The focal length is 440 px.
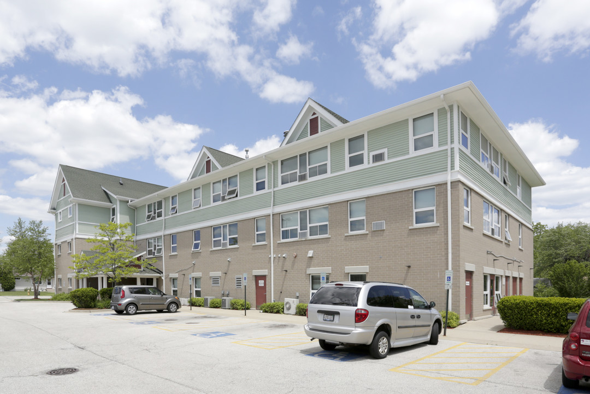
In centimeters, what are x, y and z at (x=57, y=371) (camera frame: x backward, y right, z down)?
(-880, -472, 346)

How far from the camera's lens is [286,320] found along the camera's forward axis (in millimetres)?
19422

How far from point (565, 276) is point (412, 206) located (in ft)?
26.4

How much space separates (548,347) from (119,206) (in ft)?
118

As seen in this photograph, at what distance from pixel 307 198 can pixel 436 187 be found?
7.21 metres

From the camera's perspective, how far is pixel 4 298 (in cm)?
4950

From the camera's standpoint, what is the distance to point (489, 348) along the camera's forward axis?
38.7ft

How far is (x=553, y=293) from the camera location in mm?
27016

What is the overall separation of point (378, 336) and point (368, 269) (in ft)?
30.7

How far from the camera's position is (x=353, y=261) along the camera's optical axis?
20.0 meters

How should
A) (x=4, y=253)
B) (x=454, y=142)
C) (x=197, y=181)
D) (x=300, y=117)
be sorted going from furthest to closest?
(x=4, y=253) > (x=197, y=181) > (x=300, y=117) > (x=454, y=142)

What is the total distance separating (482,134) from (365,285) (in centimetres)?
1331

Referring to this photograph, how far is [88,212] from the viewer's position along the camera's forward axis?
4066 centimetres

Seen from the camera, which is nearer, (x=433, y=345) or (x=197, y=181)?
(x=433, y=345)

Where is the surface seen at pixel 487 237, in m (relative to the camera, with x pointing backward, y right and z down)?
(-20.16, 8.76, 1.83)

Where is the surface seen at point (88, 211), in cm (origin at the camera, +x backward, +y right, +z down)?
(-4062, -1895, 133)

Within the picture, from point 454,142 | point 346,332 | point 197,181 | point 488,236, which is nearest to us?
point 346,332

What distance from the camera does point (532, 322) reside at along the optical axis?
14.8 m

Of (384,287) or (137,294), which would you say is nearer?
(384,287)

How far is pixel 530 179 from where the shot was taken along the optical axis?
29.3 meters

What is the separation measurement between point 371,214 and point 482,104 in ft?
20.8

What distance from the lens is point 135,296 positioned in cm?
2333

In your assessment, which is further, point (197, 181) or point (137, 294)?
point (197, 181)
